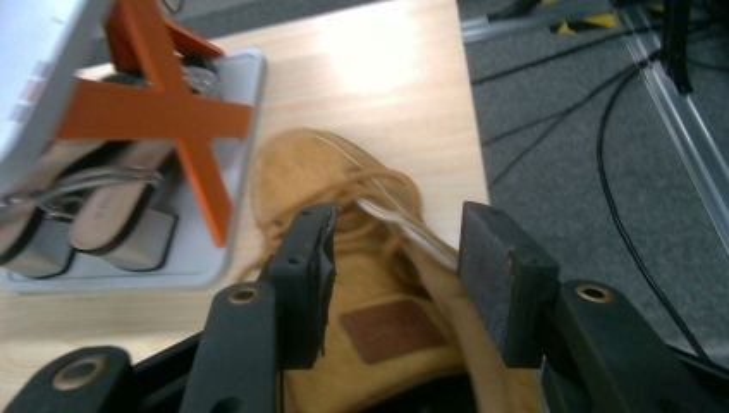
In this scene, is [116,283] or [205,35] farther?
[205,35]

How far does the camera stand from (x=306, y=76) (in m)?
0.384

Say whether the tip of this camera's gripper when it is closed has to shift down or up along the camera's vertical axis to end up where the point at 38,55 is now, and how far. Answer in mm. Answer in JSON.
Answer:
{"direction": "up", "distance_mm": 83}

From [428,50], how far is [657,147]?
34.21 inches

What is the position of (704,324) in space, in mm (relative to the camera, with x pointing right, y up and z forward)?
(694, -240, 758)

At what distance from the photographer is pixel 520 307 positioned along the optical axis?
0.072 metres

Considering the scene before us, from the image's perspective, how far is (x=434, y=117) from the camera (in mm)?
324

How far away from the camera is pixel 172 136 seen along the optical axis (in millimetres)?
256

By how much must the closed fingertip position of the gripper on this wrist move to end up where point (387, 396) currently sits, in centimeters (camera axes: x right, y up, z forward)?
(0.1, -6.9, 3.5)

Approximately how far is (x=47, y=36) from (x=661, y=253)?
1.057m

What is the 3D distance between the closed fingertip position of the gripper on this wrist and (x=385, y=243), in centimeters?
9.5

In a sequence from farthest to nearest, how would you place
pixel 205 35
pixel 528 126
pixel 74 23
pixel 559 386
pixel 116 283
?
1. pixel 205 35
2. pixel 528 126
3. pixel 116 283
4. pixel 74 23
5. pixel 559 386

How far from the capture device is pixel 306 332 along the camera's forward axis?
7.5 centimetres

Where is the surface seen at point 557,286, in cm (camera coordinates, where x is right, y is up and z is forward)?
(3.7, -1.5, 7.0)

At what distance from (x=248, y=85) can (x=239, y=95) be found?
0.048 ft

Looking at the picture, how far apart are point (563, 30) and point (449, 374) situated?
1.273m

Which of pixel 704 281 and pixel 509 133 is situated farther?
pixel 509 133

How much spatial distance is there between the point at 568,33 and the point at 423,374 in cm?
127.3

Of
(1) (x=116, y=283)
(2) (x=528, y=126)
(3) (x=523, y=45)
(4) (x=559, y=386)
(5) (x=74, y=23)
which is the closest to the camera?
(4) (x=559, y=386)

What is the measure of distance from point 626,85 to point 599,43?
0.539 ft

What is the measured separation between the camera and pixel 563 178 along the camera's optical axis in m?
0.940

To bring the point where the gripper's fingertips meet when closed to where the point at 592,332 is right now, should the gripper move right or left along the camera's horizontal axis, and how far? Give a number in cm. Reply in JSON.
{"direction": "right", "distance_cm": 2.7}

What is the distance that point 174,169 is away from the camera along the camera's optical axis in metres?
0.360

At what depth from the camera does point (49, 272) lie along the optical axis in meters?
0.332

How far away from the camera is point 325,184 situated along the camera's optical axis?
0.232m

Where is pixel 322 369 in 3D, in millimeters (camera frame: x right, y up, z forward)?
(-17, -66, 151)
